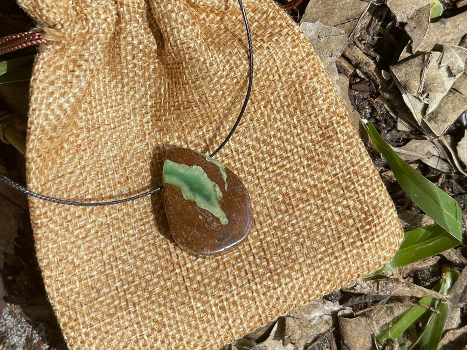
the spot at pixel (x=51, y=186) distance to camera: 250 millimetres
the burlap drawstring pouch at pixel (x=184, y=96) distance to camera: 257 millimetres
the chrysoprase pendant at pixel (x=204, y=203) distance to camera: 239 millimetres
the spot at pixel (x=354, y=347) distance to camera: 283 millimetres
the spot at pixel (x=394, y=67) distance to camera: 277 millimetres
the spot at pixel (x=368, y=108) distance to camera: 284 millimetres
